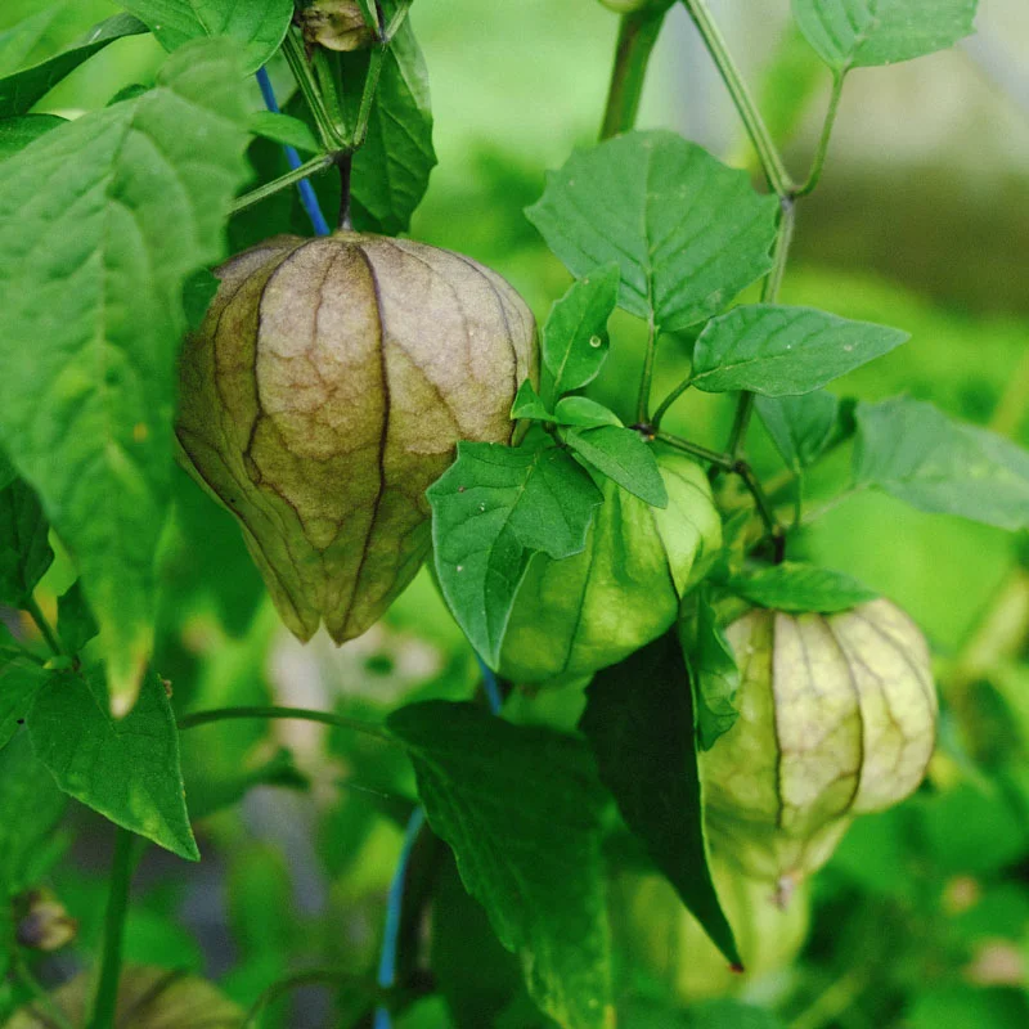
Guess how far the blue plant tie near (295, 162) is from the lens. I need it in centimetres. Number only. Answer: 23.6
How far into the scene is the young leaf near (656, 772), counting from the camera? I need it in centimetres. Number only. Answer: 22.0
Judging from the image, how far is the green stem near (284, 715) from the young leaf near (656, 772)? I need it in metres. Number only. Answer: 0.061
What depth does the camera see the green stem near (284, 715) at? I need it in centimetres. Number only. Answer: 24.7
